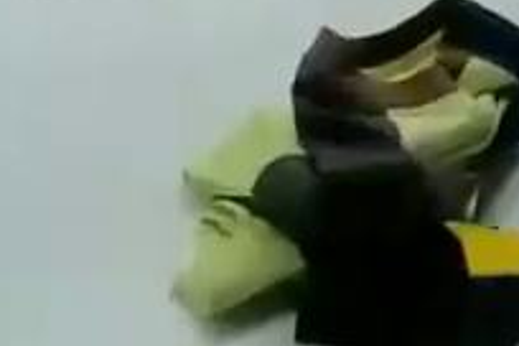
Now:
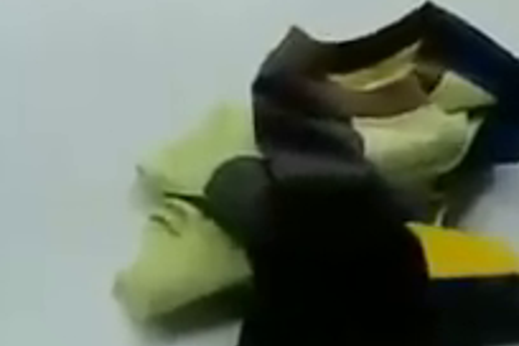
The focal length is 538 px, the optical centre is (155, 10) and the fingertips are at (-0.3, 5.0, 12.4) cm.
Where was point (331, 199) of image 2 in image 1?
[373, 188]
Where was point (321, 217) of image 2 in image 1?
[365, 208]
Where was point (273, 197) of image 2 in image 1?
[320, 191]
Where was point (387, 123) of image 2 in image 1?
[419, 111]
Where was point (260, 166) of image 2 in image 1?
[305, 163]
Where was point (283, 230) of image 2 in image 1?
[331, 222]
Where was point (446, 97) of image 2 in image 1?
[472, 82]
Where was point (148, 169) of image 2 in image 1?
[194, 174]
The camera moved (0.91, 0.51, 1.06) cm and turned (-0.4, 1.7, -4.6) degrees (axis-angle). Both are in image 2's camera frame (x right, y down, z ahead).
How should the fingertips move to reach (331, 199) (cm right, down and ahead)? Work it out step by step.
Match in image 1: (373, 188)
Lens distortion: too large to triangulate
Depth ≈ 16.6 cm
Right of the camera ≈ 5.9 cm
Down from the camera ≈ 6.4 cm
Offset = (right, down, depth) − fingertips = (5.9, 6.4, 16.6) − (-0.3, 5.0, 12.4) = (6.2, 1.4, 4.2) cm
If I closed now, would that point be between the fingertips? no
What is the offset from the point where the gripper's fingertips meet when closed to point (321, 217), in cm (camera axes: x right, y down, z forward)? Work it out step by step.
Match in image 1: (365, 208)
Lens distortion: too large to triangulate
Depth ≈ 16.7 cm
Right of the camera ≈ 5.7 cm
Down from the camera ≈ 7.1 cm
Offset = (right, down, depth) − fingertips = (5.7, 7.1, 16.7) − (-0.3, 5.0, 12.4) = (6.0, 2.1, 4.3) cm
If I closed now, would that point be between the fingertips? no
